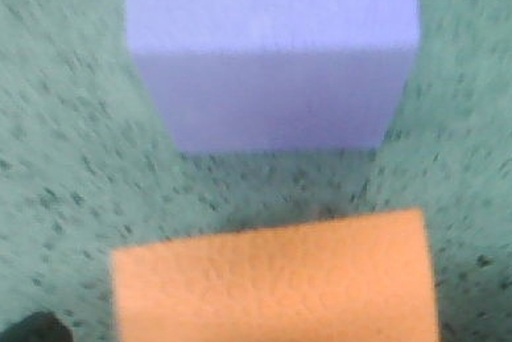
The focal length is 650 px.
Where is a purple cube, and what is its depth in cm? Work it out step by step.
Location: (275, 27)
Edge pixels: (127, 35), (418, 35)
Size in the image = 418 - 127 = 291 px
Real size ≈ 6.0 cm
Depth = focal length * real size / size in the image = 650 * 6.0 / 291 = 13.4 cm
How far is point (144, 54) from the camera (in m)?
0.13
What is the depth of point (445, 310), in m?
0.18
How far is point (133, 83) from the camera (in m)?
0.20
